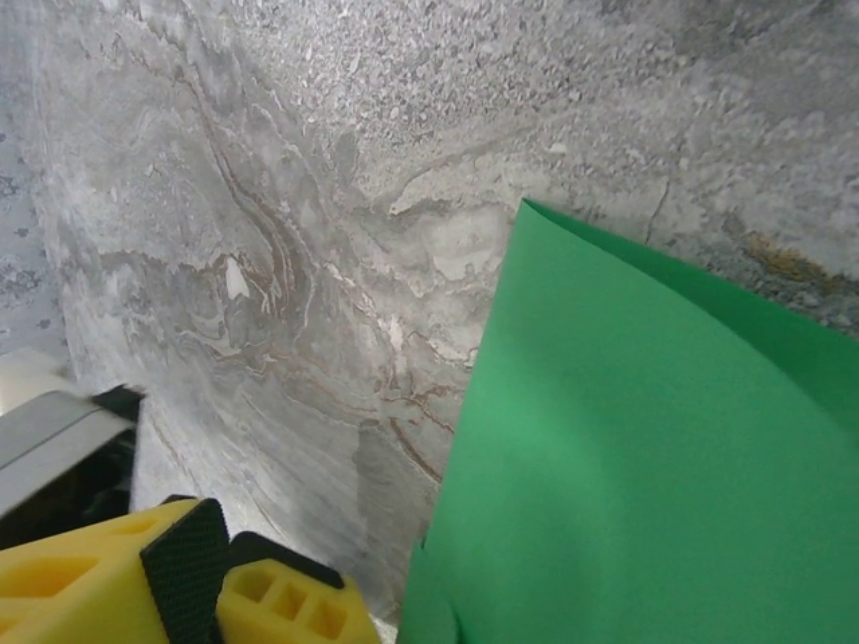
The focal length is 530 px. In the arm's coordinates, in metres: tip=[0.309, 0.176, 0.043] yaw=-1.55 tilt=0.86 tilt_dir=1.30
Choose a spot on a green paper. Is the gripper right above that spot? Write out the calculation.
Green paper: pixel (651, 486)
Spot straight below the gripper: (525, 472)
Error right in the picture ≈ 0.027 m
Error up in the picture ≈ 0.008 m (measured parallel to the ground, though from here the point appears below the landing spot)
Picture right, in the arm's axes = (cos(yaw), sin(yaw)) = (cos(-1.55), sin(-1.55)) = (0.021, -1.000)
Picture up, in the arm's axes = (-sin(yaw), cos(yaw)) = (1.000, 0.021)
Move = error right * picture right + error up * picture up = 0.027 * (0.021, -1.000) + 0.008 * (1.000, 0.021) = (0.009, -0.027) m
Target = tip + move = (0.309, 0.176) + (0.009, -0.027) = (0.318, 0.149) m
Length of the move = sqrt(0.009^2 + (-0.027)^2) = 0.028 m
Lined up (within 0.02 m)? 0.028 >= 0.02, so no
